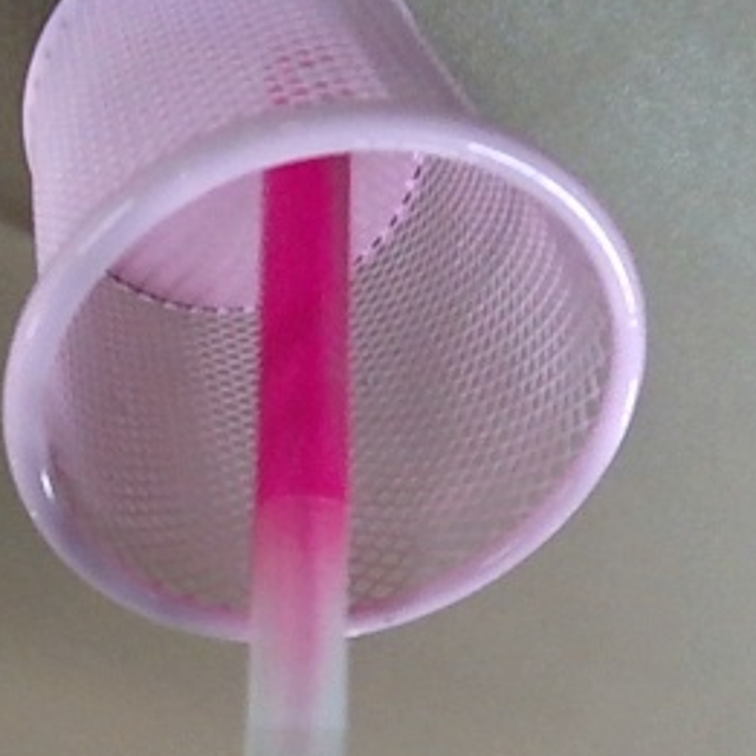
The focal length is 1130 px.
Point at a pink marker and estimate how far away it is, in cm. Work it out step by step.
Position in the image: (294, 693)
Edges: (256, 488), (349, 489)
Span in pixels = sqrt((349 - 256)^2 + (489 - 488)^2) = 93 px
Physical span ≈ 1.2 cm
Depth = focal length * physical span / span in pixels = 1130 * 1.2 / 93 = 14.6 cm
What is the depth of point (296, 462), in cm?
14.8
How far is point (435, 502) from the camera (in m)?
0.195
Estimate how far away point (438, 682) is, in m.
0.362
